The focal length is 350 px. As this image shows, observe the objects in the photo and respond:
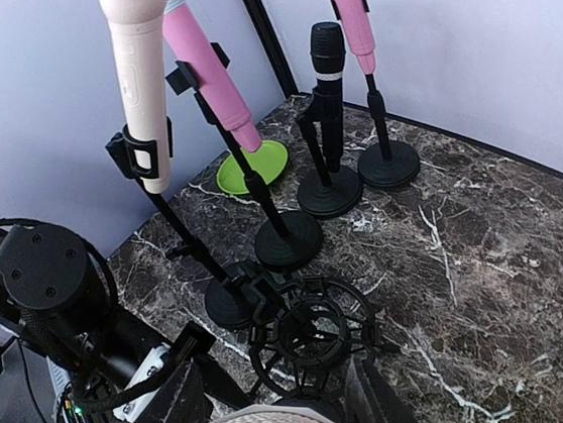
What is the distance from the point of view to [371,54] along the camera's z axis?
1.228ft

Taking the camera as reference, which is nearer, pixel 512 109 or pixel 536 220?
pixel 536 220

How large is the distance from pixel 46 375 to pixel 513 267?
80.9 centimetres

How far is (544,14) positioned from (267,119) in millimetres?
624

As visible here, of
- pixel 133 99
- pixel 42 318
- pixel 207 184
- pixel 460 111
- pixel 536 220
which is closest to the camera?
pixel 42 318

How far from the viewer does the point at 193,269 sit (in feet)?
1.884

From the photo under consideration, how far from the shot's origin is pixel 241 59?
2.539 feet

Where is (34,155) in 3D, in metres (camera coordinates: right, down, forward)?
(-0.473, -0.104, 0.542)

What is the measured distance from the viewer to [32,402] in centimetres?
48.0

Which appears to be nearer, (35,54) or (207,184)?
(35,54)

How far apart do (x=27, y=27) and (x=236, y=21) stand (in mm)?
464

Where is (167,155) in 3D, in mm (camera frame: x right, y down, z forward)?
(-100, -49, 292)

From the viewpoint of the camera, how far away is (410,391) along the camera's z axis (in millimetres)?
339

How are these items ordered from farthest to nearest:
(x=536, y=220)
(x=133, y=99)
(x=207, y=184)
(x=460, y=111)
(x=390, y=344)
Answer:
(x=207, y=184) > (x=460, y=111) > (x=536, y=220) > (x=390, y=344) > (x=133, y=99)

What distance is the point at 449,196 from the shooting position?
0.488 m

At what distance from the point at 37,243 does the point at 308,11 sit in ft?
2.182

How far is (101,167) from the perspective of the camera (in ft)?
2.123

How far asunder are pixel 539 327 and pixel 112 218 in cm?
79.4

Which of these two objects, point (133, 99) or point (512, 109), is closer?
point (133, 99)

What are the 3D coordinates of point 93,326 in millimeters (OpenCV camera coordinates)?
(-128, 80, 204)

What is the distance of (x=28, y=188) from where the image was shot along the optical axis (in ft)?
1.818

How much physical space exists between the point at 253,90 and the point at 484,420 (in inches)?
32.07

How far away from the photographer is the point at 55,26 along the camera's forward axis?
1.557ft
